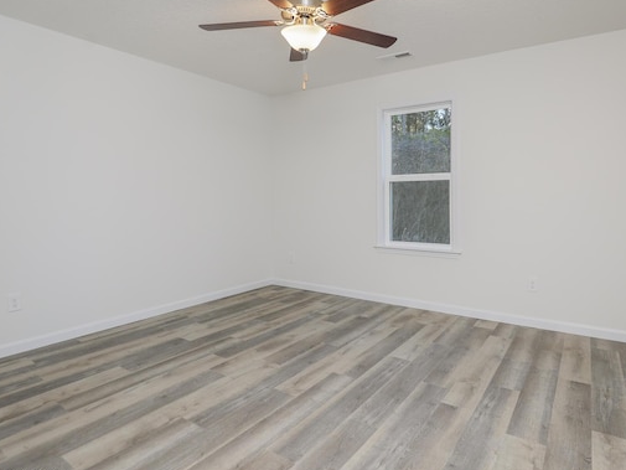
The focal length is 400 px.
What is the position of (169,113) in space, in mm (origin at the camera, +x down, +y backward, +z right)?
(-1250, -4230, -1465)

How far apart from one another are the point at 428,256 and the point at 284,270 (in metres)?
2.07

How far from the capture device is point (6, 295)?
3222mm

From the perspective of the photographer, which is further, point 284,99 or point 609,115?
point 284,99

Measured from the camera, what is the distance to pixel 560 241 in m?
3.30

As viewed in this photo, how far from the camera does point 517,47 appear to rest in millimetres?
3398

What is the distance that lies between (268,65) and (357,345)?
283 centimetres

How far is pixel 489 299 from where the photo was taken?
372cm

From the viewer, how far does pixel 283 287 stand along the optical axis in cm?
534

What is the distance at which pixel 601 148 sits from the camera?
10.1 feet

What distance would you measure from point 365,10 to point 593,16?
66.1 inches

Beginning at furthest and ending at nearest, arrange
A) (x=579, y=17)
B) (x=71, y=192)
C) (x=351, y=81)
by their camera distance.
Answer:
1. (x=351, y=81)
2. (x=71, y=192)
3. (x=579, y=17)

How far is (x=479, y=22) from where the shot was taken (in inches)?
115

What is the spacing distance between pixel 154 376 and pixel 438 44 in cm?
343

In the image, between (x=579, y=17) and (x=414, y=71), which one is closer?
(x=579, y=17)

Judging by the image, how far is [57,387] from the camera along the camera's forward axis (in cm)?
267

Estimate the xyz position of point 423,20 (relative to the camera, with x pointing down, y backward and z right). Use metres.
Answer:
(-1.61, -2.92, 0.83)

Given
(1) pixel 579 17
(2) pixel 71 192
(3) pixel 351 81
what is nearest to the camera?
(1) pixel 579 17

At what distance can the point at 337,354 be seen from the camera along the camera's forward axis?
3.03m

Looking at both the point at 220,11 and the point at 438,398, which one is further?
the point at 220,11

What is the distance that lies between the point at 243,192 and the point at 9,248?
242 cm

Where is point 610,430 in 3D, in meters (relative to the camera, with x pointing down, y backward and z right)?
(0.99, -1.89, 1.51)

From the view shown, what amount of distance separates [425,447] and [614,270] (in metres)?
2.40
